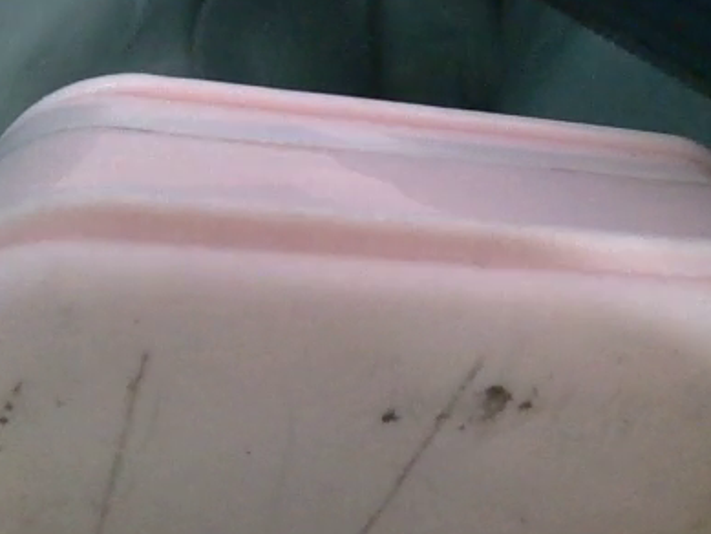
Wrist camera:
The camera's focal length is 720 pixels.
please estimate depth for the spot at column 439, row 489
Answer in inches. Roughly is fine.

3 in, roughly.

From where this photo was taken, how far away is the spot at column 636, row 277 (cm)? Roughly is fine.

Its depth is about 6 cm.

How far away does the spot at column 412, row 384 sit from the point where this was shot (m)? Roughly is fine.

Roughly 0.06 m from the viewpoint.

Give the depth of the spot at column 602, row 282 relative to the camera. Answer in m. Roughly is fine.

0.06 m or so.

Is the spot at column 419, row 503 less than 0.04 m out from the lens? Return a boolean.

false

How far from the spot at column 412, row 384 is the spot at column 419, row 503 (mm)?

Just about 15 mm.

